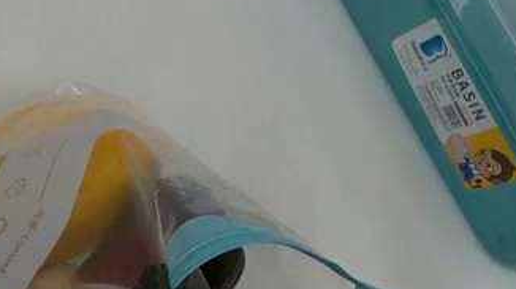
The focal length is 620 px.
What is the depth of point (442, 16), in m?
0.39
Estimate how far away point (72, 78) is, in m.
0.34
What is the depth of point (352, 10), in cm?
46.7
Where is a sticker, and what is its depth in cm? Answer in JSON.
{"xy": [478, 147], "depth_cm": 42.5}
